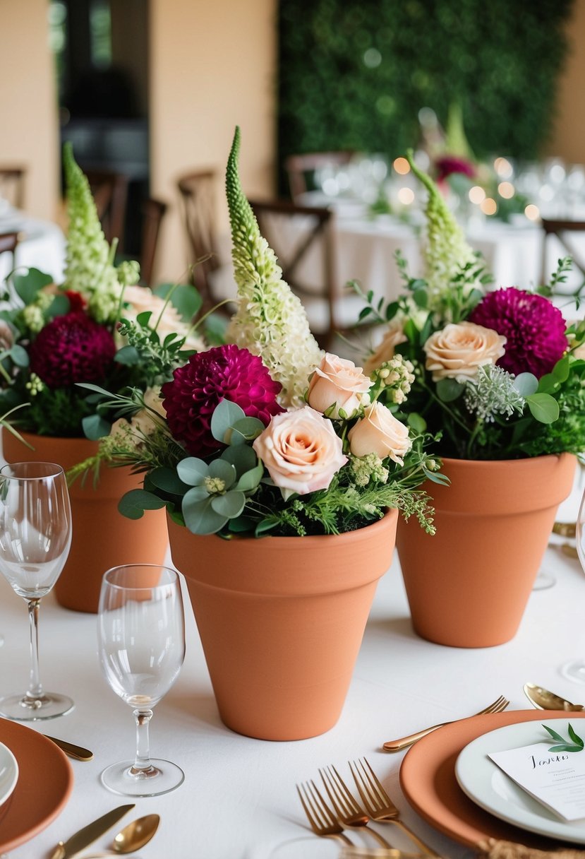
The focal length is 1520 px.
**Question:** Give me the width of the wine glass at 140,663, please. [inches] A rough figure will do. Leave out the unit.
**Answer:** 2

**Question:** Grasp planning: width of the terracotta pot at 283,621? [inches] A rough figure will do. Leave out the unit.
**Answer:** 6

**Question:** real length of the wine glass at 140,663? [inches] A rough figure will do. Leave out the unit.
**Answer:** 7

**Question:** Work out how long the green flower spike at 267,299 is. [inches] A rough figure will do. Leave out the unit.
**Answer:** 9

